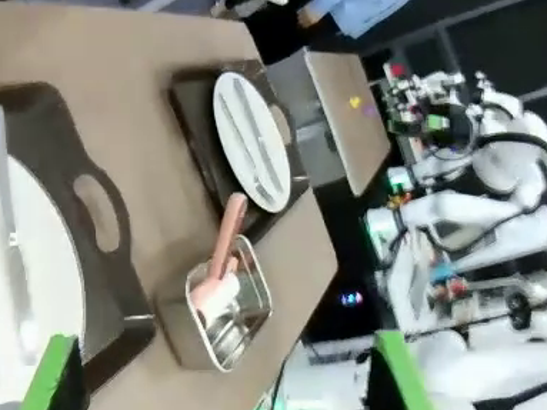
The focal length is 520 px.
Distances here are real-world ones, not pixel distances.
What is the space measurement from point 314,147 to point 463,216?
0.683 meters

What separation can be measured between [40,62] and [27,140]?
10.2 centimetres

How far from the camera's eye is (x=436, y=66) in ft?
13.727

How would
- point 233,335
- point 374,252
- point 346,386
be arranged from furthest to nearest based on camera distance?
point 374,252, point 346,386, point 233,335

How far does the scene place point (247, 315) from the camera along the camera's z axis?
709 millimetres

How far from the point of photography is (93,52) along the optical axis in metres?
0.593

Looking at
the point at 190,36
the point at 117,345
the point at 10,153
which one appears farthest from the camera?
the point at 190,36

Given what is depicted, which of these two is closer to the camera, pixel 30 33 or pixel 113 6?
pixel 30 33

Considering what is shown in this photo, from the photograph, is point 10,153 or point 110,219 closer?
point 10,153

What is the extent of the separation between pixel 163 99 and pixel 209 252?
225 mm

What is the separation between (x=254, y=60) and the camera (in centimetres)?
106.7

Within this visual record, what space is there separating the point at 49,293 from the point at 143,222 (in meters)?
0.193

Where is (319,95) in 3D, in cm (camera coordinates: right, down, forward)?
(17.8, -41.8, 194.8)

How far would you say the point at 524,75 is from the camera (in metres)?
3.934

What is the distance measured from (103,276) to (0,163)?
169 mm

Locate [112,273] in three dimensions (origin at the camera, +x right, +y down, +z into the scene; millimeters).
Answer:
(-168, 72, 522)

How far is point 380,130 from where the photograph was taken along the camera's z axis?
2.805m

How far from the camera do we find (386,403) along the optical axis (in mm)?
125

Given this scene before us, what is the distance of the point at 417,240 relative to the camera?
8.842 ft

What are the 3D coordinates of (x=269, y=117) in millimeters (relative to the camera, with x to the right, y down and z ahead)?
(-7, -169, 997)

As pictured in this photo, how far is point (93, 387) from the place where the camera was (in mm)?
446

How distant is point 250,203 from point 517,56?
3890 millimetres

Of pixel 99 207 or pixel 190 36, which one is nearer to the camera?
pixel 99 207
